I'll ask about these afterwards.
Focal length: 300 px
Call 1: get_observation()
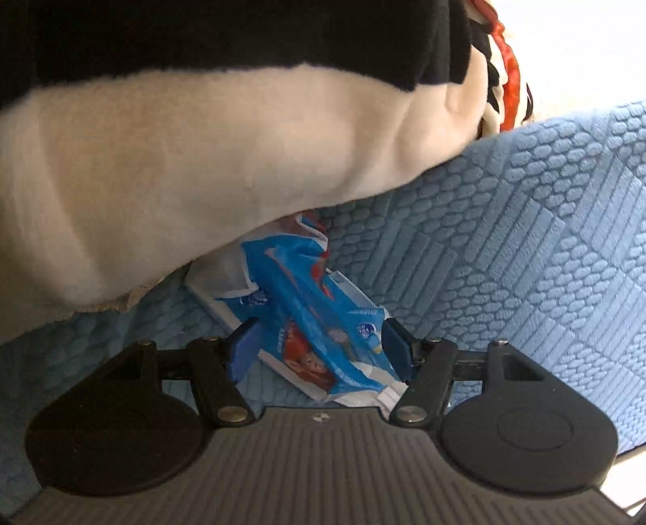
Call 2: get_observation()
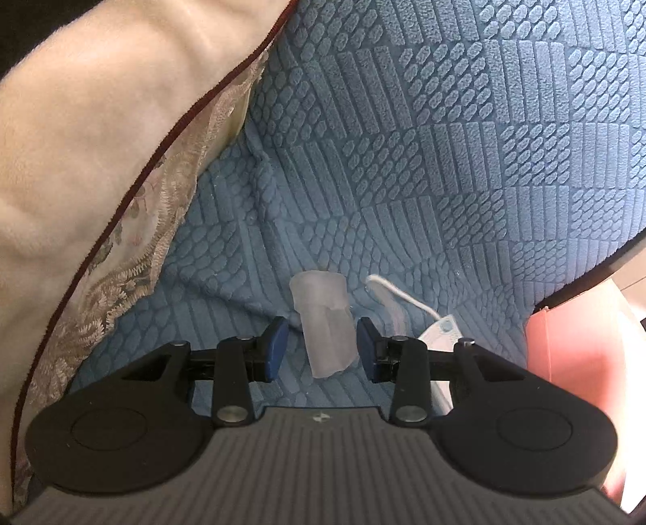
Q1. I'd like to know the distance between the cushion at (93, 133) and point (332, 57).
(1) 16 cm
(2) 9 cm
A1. 1

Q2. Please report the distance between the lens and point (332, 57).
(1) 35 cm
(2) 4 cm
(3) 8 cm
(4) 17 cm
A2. 4

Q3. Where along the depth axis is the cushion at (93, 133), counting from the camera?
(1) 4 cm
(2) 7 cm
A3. 2

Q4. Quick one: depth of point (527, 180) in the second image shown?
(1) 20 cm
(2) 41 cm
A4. 1

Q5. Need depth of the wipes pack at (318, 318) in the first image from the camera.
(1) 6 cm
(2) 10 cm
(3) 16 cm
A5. 3

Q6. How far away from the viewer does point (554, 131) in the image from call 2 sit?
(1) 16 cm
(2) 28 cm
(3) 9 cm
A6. 1

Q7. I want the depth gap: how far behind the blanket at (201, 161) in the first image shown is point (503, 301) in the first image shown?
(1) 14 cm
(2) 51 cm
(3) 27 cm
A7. 1

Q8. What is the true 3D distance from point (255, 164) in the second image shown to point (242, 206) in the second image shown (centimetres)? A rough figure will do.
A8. 4 cm.

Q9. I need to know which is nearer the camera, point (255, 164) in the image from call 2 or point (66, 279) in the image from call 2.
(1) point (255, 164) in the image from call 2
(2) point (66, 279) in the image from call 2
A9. 2

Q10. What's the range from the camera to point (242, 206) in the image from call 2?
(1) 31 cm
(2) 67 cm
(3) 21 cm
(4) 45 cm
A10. 3

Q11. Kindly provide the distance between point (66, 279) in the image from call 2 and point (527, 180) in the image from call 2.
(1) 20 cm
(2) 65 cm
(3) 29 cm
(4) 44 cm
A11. 3

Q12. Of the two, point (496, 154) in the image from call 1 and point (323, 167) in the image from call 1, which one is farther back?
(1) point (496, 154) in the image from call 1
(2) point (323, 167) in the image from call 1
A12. 1

